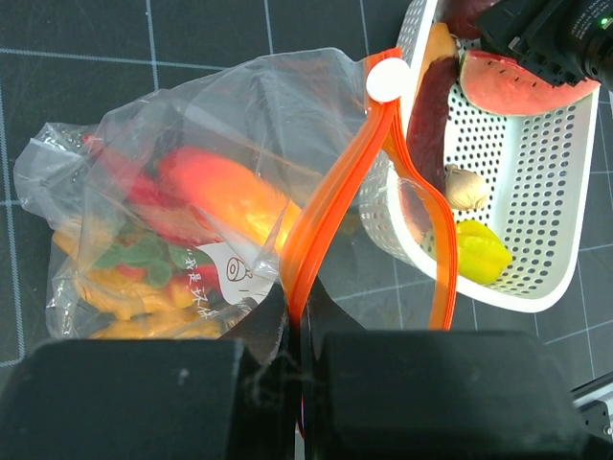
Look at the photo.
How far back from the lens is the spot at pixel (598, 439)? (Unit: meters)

0.437 meters

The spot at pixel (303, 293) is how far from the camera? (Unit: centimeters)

10.3 centimeters

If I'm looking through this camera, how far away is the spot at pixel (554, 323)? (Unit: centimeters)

48.3 centimeters

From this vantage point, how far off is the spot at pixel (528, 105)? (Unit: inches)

16.6 inches

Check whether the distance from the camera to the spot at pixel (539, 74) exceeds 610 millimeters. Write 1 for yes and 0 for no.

0

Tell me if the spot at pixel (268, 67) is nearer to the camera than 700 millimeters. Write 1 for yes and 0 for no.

1

